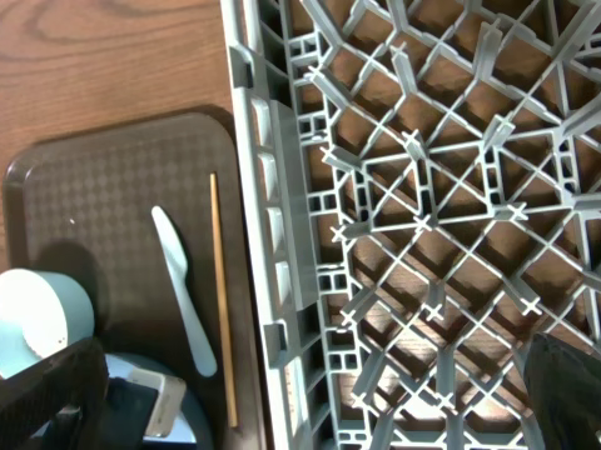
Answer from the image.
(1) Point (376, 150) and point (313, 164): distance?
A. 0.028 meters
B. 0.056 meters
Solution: B
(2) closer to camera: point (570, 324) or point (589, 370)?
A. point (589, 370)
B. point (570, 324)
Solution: A
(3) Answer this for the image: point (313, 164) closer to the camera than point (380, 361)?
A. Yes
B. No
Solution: B
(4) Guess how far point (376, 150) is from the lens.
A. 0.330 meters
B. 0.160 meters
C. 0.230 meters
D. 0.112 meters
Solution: A
